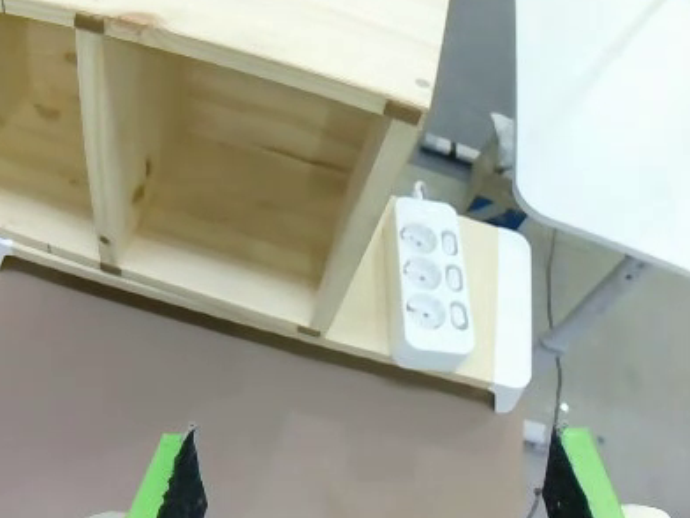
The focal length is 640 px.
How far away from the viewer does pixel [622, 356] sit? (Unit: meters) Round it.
Maybe 1.87 m.
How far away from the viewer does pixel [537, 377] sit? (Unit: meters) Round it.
Maybe 1.75 m.
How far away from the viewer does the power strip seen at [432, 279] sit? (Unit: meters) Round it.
Maybe 0.60 m.
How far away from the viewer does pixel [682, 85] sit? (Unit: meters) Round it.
Maybe 1.18 m.
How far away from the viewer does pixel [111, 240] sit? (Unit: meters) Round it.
Maybe 0.52 m.
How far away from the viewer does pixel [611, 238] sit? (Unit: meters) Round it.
Maybe 0.86 m.
